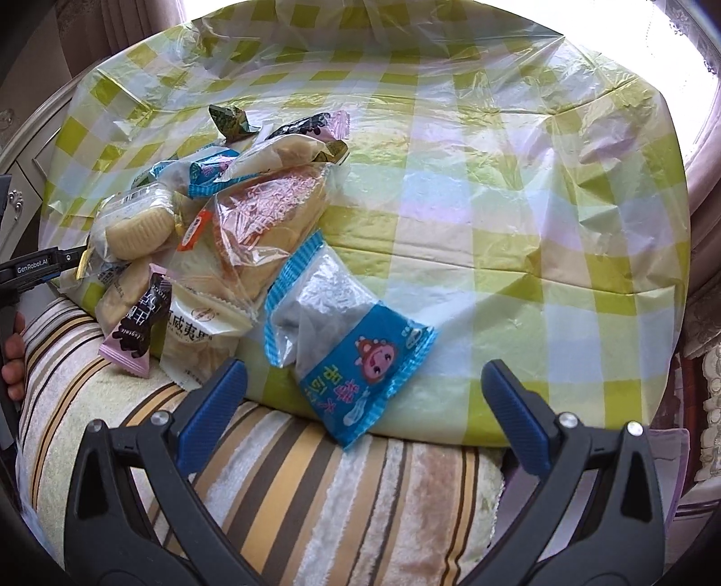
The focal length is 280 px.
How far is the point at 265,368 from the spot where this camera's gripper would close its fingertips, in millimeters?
60

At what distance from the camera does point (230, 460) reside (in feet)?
0.304

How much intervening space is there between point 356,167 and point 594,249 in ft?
0.741

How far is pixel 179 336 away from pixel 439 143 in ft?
0.891

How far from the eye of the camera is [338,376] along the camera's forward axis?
0.379 feet

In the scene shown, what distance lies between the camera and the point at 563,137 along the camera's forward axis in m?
0.232

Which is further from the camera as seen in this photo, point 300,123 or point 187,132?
point 187,132

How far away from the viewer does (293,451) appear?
0.349 feet

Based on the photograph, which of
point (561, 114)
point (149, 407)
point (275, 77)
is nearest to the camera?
point (149, 407)

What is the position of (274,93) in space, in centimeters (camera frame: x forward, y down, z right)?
(32.4, -27.7, -13.2)

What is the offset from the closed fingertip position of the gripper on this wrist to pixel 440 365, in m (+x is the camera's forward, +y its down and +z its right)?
(0.017, 0.010, 0.041)

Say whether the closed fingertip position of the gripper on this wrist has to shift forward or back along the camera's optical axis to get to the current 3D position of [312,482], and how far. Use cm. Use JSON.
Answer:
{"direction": "back", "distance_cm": 3.6}

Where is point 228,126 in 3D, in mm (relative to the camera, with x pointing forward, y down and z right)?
(236, -165, -144)

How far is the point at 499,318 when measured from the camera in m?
0.159

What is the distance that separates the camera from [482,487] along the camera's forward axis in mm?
110

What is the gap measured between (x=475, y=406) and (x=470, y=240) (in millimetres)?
113

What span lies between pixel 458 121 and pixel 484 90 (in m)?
0.108

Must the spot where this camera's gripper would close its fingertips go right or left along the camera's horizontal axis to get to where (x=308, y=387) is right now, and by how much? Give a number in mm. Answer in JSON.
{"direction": "left", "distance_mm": 26}

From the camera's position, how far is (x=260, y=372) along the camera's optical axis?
0.472 ft

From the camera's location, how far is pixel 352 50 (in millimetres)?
405

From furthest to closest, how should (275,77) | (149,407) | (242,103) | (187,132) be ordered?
1. (275,77)
2. (242,103)
3. (187,132)
4. (149,407)

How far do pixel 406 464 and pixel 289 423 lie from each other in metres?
0.063

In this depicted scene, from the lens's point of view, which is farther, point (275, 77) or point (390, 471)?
point (275, 77)

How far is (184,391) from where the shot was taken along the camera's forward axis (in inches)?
4.99

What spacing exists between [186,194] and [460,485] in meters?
0.266

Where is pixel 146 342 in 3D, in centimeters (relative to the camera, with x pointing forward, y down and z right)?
(12.7, 3.7, -13.1)
